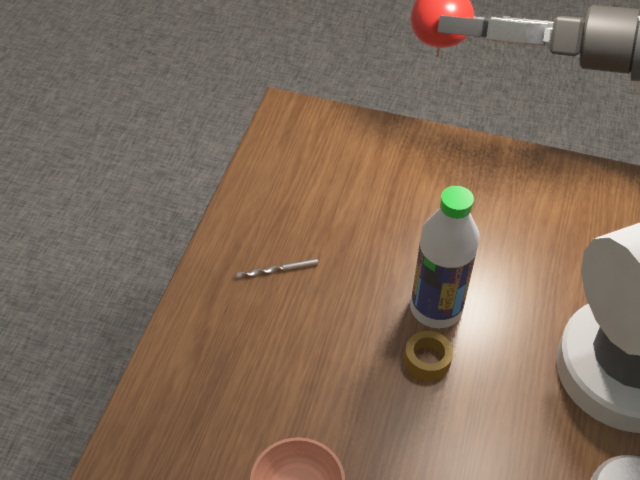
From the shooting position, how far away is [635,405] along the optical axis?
0.893m

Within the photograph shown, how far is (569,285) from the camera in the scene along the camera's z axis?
3.375ft

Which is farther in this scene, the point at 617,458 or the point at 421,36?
the point at 421,36

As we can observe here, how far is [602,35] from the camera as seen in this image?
39.92 inches

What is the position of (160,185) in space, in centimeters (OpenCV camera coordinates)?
(-33.3, -11.4, 195.4)

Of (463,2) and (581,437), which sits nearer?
(581,437)

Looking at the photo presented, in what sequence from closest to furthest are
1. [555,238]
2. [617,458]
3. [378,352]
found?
[617,458]
[378,352]
[555,238]

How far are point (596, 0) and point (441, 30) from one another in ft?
4.926

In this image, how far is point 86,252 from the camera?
6.020 ft

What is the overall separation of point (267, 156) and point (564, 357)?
437 millimetres

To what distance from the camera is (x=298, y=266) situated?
1.033m

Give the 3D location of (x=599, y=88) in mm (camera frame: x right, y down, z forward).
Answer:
(649, -352, 2175)

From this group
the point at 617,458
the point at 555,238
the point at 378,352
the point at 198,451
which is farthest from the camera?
the point at 555,238

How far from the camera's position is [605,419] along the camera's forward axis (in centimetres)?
90.9

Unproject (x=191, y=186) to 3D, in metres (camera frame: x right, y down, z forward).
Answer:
(-0.268, -0.112, 1.953)

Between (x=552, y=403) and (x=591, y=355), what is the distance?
0.061 metres

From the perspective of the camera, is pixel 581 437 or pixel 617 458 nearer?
pixel 617 458

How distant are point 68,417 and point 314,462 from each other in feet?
2.772

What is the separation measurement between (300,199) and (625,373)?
0.417m

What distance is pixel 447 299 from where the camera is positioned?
3.117 ft

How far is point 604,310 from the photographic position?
0.849 meters

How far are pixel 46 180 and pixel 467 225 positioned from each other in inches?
50.78

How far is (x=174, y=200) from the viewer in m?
1.927
